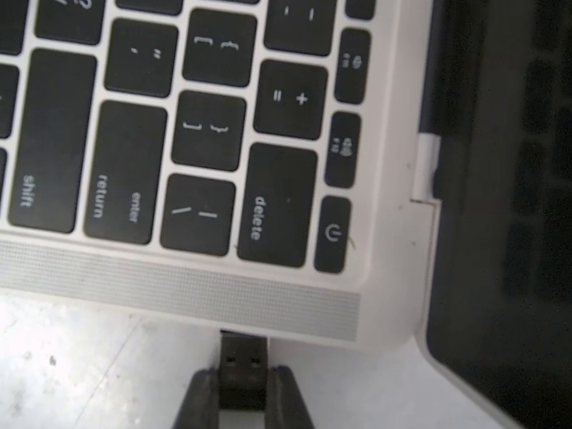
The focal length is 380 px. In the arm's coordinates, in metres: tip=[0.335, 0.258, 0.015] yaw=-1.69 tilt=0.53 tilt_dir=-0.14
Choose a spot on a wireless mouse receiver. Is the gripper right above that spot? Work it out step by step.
Wireless mouse receiver: pixel (243, 369)
Where the gripper would land: (244, 388)
Error right in the image ~ 0.000 m
Error up in the image ~ 0.006 m
Image right, in the arm's axes = (cos(yaw), sin(yaw)) = (cos(-1.69), sin(-1.69)) = (-0.119, -0.993)
Image up, in the arm's axes = (-sin(yaw), cos(yaw)) = (0.993, -0.119)
Move = error right * image right + error up * image up = 0.000 * (-0.119, -0.993) + 0.006 * (0.993, -0.119) = (0.006, -0.001) m
Goal = tip + move = (0.335, 0.258) + (0.006, -0.001) = (0.341, 0.257) m
Length of the move = sqrt(0.006**2 + (-0.001)**2) = 0.006 m
Lined up (within 0.02 m)? 0.006 < 0.02, so yes
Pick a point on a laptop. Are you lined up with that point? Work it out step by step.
Laptop: pixel (136, 286)
Where the gripper would land: (244, 388)
Error right in the image ~ -0.026 m
Error up in the image ~ 0.025 m
Image right, in the arm's axes = (cos(yaw), sin(yaw)) = (cos(-1.69), sin(-1.69)) = (-0.119, -0.993)
Image up, in the arm's axes = (-sin(yaw), cos(yaw)) = (0.993, -0.119)
Move = error right * image right + error up * image up = -0.026 * (-0.119, -0.993) + 0.025 * (0.993, -0.119) = (0.028, 0.023) m
Goal = tip + move = (0.335, 0.258) + (0.028, 0.023) = (0.363, 0.281) m
Length of the move = sqrt(0.028**2 + 0.023**2) = 0.036 m
Lined up (within 0.02 m)? 0.036 >= 0.02, so no
